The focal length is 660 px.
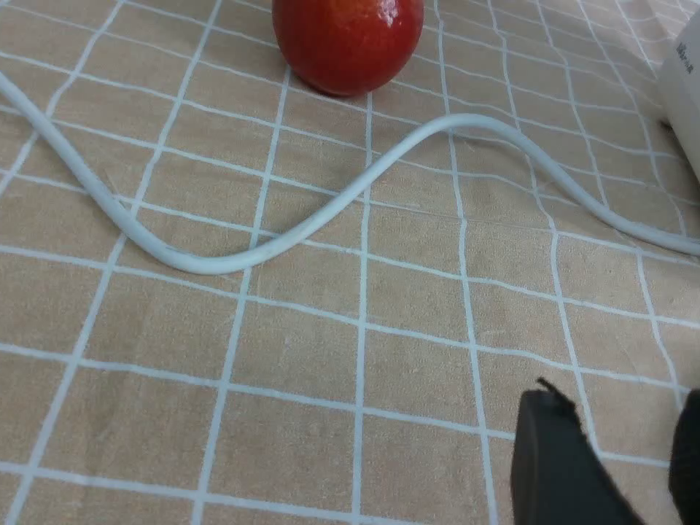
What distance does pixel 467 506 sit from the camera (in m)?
0.218

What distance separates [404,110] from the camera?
0.372m

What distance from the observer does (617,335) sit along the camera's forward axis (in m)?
0.305

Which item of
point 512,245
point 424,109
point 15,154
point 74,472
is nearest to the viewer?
point 74,472

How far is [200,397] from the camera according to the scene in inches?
8.32

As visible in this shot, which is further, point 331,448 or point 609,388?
point 609,388

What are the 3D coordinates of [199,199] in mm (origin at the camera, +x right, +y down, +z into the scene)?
(-61, -26, 270)

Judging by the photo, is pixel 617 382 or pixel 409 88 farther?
pixel 409 88

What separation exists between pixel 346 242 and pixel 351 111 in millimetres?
101

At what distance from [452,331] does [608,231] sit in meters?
0.133

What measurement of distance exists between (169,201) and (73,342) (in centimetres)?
7.5

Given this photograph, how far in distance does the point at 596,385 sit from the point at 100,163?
22.4 cm

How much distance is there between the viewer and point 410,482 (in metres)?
0.217

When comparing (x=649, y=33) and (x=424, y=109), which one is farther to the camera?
(x=649, y=33)

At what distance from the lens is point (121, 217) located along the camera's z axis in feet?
0.801

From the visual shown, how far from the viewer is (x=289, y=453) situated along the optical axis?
20.8cm

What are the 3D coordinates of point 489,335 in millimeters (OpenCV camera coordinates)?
(59, 31, 275)

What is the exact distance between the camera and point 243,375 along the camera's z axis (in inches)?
8.73

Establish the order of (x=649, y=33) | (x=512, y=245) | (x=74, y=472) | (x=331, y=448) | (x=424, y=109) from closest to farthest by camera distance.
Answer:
(x=74, y=472)
(x=331, y=448)
(x=512, y=245)
(x=424, y=109)
(x=649, y=33)

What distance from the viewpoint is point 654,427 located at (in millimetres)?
271

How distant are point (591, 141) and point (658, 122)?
0.082 meters

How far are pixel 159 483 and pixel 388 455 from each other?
7.4 cm

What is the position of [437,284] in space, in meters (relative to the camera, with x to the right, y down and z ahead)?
(0.038, 0.010, 0.286)
